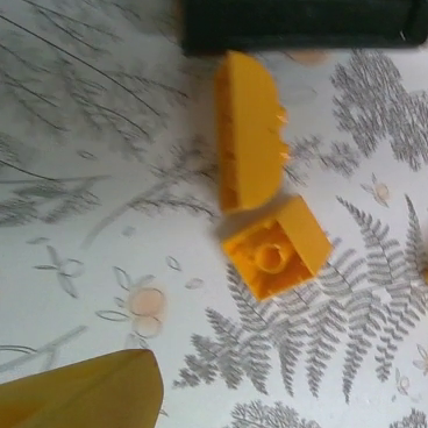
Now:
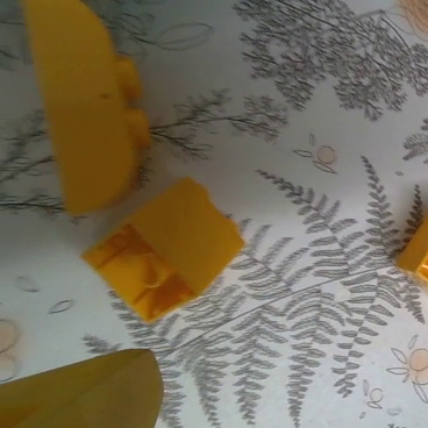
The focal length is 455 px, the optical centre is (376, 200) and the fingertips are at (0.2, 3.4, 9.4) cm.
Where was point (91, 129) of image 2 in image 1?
[260, 152]
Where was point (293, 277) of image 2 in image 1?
[353, 280]
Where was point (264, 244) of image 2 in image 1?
[336, 253]
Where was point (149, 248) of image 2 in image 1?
[285, 239]
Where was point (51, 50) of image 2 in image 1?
[243, 96]
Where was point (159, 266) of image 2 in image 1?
[283, 255]
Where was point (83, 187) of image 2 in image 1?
[251, 190]
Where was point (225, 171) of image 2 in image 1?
[314, 195]
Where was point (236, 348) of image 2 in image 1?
[310, 331]
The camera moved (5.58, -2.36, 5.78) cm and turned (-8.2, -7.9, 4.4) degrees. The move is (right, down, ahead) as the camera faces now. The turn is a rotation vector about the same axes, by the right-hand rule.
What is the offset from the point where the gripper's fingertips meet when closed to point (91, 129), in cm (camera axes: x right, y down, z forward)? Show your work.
Same point in image 1: (260, 152)
Lens distortion: small
Without the rotation = (260, 152) rotated by (8.2, 7.9, -4.4) degrees = (317, 94)
Parallax in x = 317 − 91 = 226 px
Pixels from centre = 317 − 376 = -59 px
Depth = (focal length × move right − pixels from centre × move ahead) / parallax = (455 × 5.58 − (-59) × 5.78) / 226 = (2538.9 − (-341.02)) / 226 = 2879.92 / 226 = 12.7 cm
Right of the camera = (x − centre x) × depth / focal length = (91 − 376) × 12.7 / 455 = -8.0 cm
Down from the camera = (y − centre y) × depth / focal length = (129 − 200) × 12.7 / 455 = -2.0 cm
From the fingertips = (right, down, depth) − fingertips = (-8.0, -2.0, 12.7) − (0.2, 3.4, 9.4) = (-8.2, -5.4, 3.3) cm
Is that point where the fingertips would close? no
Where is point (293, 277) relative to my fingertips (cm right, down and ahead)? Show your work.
Same point in image 1: (353, 280)
Lens distortion: small
Without the rotation = (353, 280) rotated by (8.2, 7.9, -4.4) degrees = (419, 213)
Parallax in x = 419 − 293 = 126 px
Pixels from centre = 419 − 376 = 43 px
Depth = (focal length × move right − pixels from centre × move ahead) / parallax = (455 × 5.58 − 43 × 5.78) / 126 = (2538.9 − 248.54) / 126 = 2290.36 / 126 = 18.2 cm
Right of the camera = (x − centre x) × depth / focal length = (293 − 376) × 18.2 / 455 = -3.3 cm
Down from the camera = (y − centre y) × depth / focal length = (277 − 200) × 18.2 / 455 = 3.1 cm
From the fingertips = (right, down, depth) − fingertips = (-3.3, 3.1, 18.2) − (0.2, 3.4, 9.4) = (-3.5, -0.3, 8.8) cm
Is that point where the fingertips would close? no
